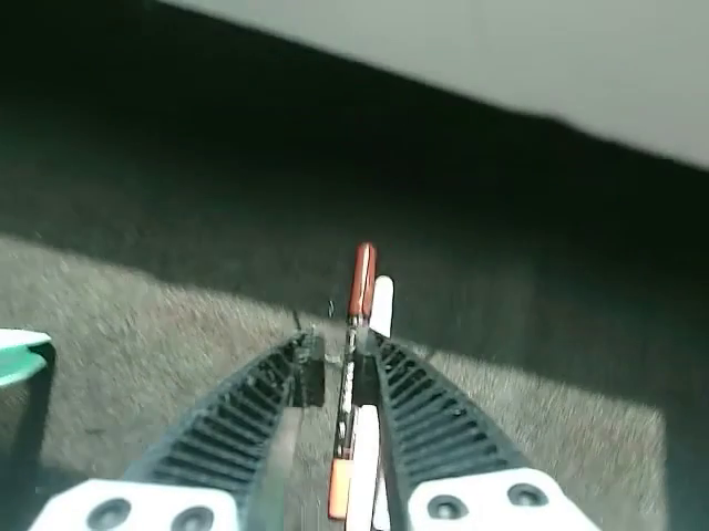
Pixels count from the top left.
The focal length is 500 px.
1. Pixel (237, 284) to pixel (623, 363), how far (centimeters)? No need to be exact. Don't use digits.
twenty-two centimetres
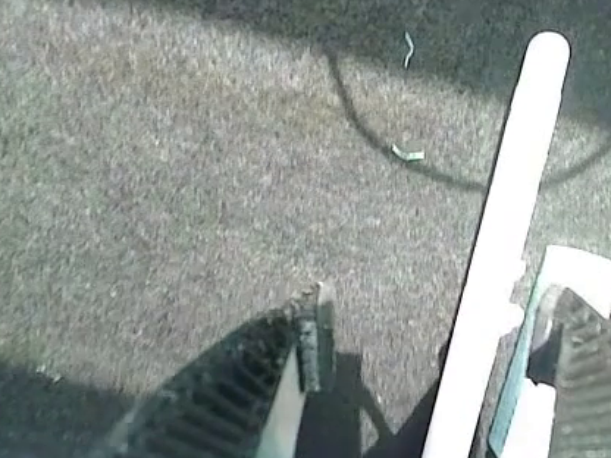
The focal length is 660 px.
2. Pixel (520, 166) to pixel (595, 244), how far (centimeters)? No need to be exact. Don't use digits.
three centimetres
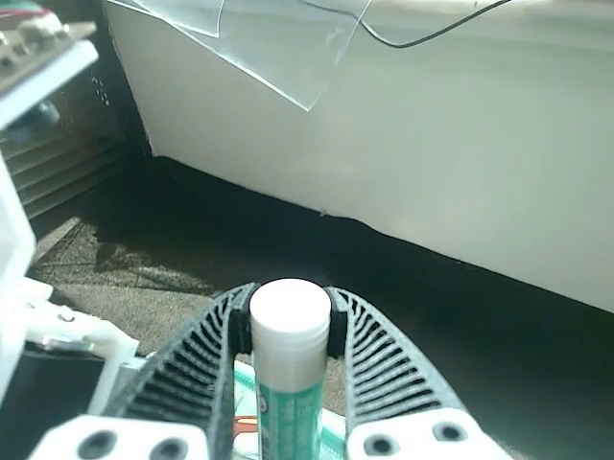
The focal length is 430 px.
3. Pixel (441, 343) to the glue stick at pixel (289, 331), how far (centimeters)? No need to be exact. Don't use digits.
thirty-two centimetres
